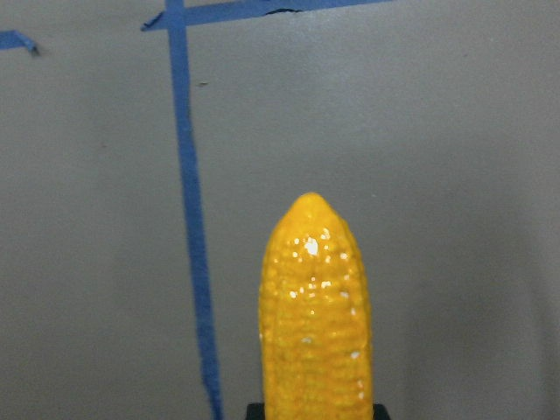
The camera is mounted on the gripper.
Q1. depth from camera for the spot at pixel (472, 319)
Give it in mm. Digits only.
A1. 208

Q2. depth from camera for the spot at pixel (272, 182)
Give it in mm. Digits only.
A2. 215

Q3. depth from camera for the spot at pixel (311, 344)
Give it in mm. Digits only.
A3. 124

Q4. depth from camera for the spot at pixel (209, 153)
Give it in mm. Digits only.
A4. 217

